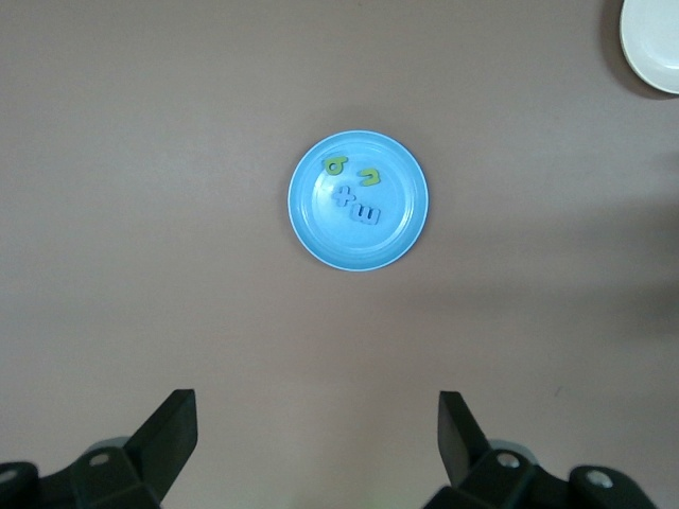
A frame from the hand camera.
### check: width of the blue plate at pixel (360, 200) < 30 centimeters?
yes

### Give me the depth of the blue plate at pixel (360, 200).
about 23.7 inches

